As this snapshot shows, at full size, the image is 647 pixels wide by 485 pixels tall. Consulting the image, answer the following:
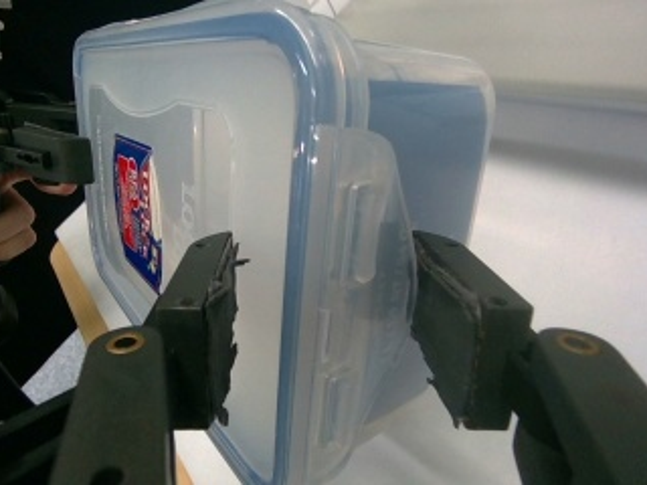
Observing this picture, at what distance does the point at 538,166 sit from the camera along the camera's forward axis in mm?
229

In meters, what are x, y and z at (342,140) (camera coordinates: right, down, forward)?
(0.003, -0.018, 0.080)

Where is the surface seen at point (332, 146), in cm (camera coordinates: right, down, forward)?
(0.1, -1.7, 7.9)

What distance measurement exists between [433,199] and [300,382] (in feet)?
0.198

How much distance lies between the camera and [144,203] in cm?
19.2

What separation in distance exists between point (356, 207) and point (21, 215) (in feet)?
0.872

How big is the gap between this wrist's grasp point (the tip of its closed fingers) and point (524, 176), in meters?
0.159

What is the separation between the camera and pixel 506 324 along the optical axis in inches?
2.92

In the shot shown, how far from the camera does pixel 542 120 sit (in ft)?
0.800

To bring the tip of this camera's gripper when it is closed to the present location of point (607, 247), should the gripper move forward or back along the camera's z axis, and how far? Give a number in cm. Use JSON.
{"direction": "forward", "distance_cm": 7.8}

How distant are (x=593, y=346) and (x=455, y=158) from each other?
63mm

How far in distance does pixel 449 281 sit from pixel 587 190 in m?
0.159

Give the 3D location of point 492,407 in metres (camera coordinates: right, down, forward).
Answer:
(0.028, 0.028, 0.077)

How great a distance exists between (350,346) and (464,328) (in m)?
0.025

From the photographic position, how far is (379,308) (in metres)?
0.096

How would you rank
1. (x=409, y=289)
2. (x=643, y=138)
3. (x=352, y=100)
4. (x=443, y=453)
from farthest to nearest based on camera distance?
(x=643, y=138)
(x=443, y=453)
(x=409, y=289)
(x=352, y=100)

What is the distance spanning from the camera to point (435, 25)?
317 millimetres

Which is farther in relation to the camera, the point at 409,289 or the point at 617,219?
the point at 617,219

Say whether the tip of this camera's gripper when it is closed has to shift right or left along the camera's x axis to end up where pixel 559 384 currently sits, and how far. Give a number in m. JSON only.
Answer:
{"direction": "right", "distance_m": 0.033}

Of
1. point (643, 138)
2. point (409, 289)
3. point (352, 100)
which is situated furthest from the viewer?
point (643, 138)

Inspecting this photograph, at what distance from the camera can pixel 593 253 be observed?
0.192 meters

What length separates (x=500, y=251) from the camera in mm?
211

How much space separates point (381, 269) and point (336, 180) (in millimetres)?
23

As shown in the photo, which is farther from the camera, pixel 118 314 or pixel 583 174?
pixel 118 314

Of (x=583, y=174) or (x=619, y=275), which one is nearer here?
(x=619, y=275)

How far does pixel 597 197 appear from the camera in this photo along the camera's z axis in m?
0.205

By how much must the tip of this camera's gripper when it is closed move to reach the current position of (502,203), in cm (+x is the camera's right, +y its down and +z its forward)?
(8.9, -2.8, 11.3)
